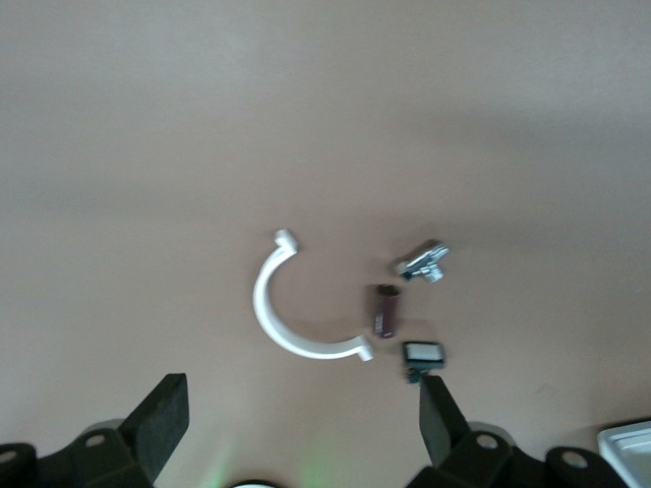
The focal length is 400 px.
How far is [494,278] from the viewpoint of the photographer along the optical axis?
1.557 ft

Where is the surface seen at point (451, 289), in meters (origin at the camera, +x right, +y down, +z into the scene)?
(0.150, 0.050, 0.483)

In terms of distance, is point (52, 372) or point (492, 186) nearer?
point (492, 186)

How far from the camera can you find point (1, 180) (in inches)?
18.12

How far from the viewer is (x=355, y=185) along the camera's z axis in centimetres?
43.9

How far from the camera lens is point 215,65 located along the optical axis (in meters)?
0.40

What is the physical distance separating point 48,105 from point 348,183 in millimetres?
336

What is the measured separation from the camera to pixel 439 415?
0.12m

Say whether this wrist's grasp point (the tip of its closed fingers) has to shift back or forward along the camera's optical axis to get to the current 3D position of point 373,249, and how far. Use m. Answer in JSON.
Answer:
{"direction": "forward", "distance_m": 0.305}

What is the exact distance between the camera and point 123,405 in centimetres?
59.1

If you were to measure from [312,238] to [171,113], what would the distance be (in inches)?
8.09

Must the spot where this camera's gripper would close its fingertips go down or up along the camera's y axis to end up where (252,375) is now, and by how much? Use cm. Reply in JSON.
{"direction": "down", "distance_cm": 11.7}

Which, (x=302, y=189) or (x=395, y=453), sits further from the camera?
(x=395, y=453)

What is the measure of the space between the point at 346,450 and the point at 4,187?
58.0 cm

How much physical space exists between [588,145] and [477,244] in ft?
0.49

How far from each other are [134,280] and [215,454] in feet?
1.05

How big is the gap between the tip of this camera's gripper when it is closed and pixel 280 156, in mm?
315

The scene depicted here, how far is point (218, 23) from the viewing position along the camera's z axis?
0.38 meters

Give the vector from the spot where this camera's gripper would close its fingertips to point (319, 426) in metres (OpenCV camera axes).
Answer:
(-0.003, 0.204, 0.422)

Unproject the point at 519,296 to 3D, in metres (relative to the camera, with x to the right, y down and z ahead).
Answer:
(0.234, 0.059, 0.482)

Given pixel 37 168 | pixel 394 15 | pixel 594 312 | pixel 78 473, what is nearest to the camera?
pixel 78 473

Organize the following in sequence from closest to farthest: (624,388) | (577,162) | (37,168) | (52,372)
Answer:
(577,162) < (37,168) < (624,388) < (52,372)

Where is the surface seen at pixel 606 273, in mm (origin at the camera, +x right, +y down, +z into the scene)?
(330, 30, 464)

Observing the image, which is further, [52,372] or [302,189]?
[52,372]

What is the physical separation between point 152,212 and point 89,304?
171 millimetres

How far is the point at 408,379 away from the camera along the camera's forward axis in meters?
0.52

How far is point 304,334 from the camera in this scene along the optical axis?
0.52 m
